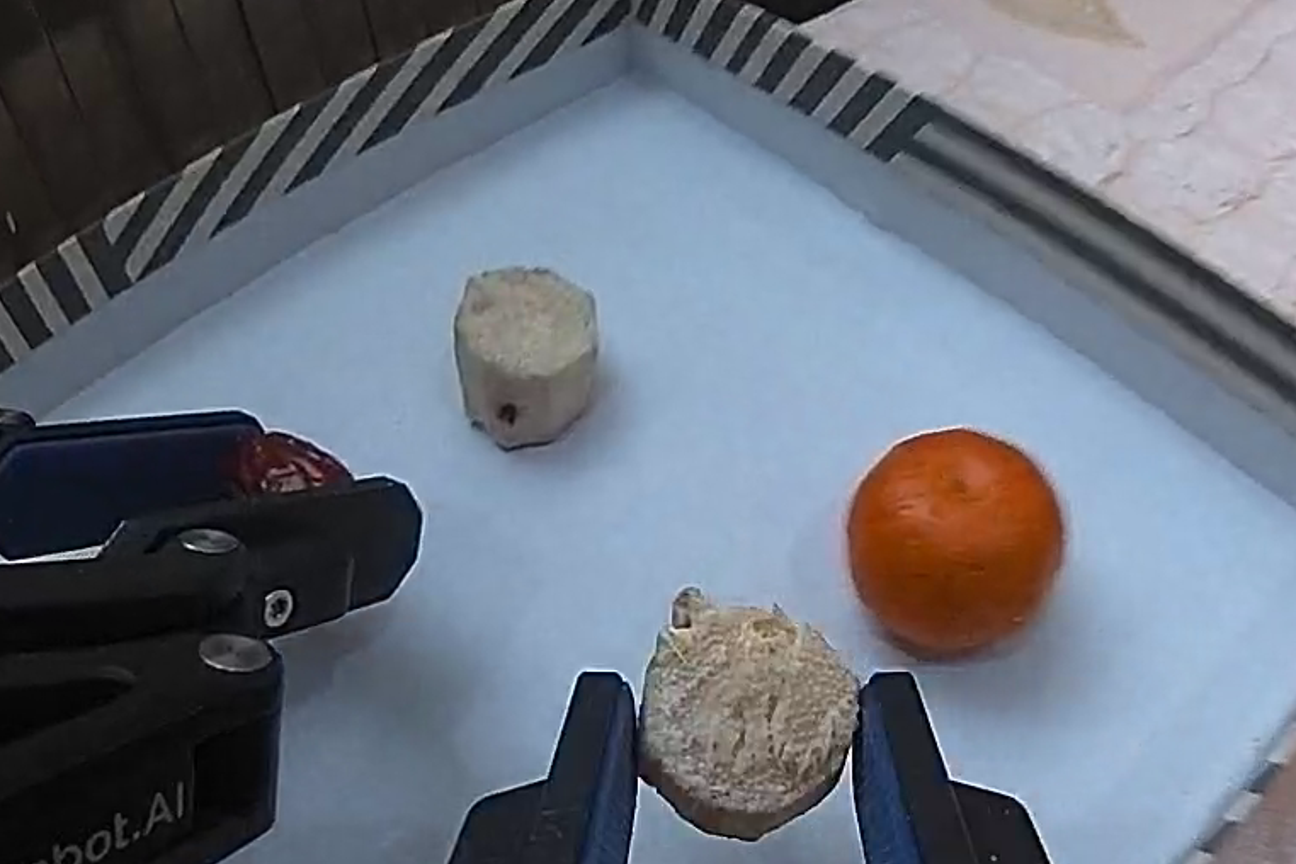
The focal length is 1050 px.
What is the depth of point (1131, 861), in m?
0.139
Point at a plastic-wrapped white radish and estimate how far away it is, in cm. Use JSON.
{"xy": [522, 329], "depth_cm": 18.6}
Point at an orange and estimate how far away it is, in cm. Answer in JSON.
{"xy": [956, 528], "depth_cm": 14.6}
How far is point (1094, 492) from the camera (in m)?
0.182
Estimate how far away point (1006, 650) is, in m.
0.163
